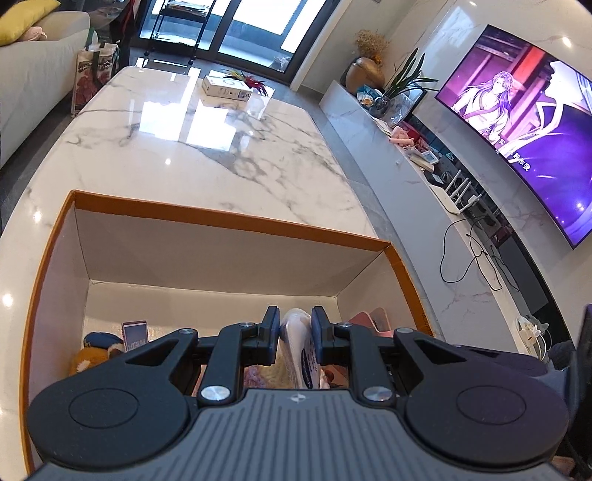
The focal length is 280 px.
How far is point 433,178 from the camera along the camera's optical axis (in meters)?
1.326

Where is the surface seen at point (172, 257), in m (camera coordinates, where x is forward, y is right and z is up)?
(0.220, -0.107, -0.008)

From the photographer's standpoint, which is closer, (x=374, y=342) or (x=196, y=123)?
(x=374, y=342)

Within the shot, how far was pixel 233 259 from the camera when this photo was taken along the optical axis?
24.2 cm

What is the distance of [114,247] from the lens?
190mm

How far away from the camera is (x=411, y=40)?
1.660 meters

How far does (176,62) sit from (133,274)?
7.566 feet

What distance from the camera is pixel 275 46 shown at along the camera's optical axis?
2183 mm

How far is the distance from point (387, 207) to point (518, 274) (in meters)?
0.860

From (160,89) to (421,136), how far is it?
5.350ft

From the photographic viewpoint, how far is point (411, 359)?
7.3 cm

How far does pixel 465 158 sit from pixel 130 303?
1.641 meters

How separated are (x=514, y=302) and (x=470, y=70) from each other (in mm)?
1283

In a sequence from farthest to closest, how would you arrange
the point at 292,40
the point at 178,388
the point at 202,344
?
the point at 292,40 → the point at 202,344 → the point at 178,388

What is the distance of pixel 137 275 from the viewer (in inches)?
8.94

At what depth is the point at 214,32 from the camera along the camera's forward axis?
1848 millimetres

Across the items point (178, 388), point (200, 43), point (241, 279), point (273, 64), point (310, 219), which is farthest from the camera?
point (273, 64)

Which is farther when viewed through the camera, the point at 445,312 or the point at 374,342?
the point at 445,312

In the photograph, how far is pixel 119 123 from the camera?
14.82 inches

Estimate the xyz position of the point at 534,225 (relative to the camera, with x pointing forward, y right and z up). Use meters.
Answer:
(0.926, 1.101, 0.103)

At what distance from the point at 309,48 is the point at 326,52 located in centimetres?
17.6

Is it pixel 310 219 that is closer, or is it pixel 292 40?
pixel 310 219

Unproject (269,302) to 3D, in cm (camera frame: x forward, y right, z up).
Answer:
(30.4, -3.2, -6.1)
